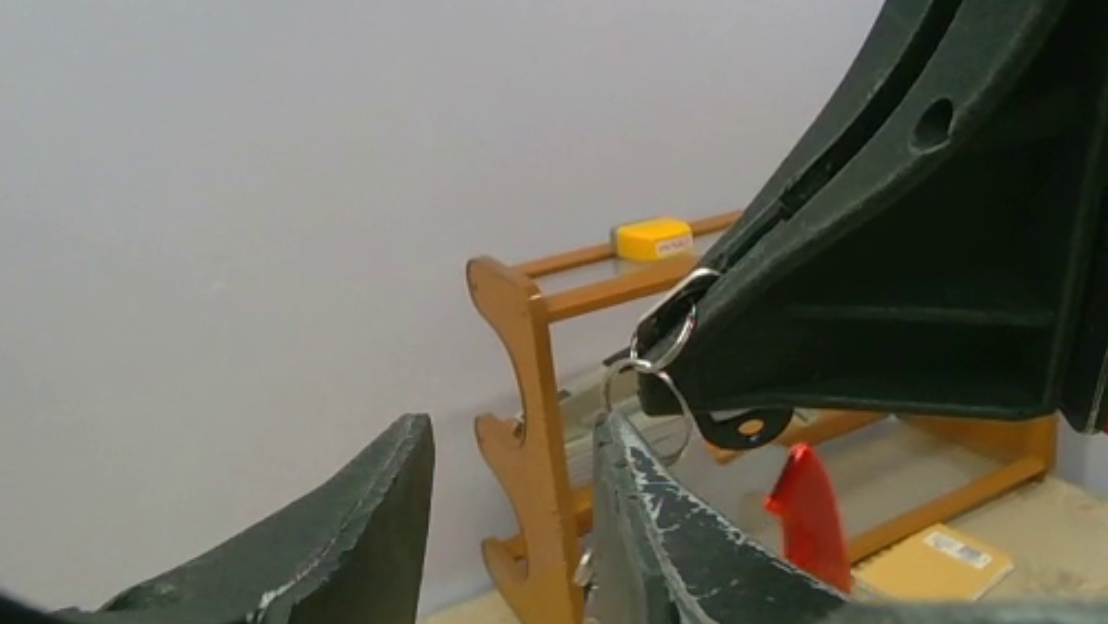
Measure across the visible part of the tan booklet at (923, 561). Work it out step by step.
Actual size ≈ 11.1 cm
Endpoints: (867, 561), (1011, 561)
Apparent size = 1011 − 867 = 144 px
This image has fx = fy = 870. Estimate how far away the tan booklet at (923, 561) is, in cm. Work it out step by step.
Depth = focal length × actual size ÷ apparent size = 870 × 11.1 ÷ 144 = 67.1 cm
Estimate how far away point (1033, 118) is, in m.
0.138
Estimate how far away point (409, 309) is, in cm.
70.1
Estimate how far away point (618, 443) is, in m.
0.131
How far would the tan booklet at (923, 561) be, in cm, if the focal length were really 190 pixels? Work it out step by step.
Depth = focal length × actual size ÷ apparent size = 190 × 11.1 ÷ 144 = 14.6 cm
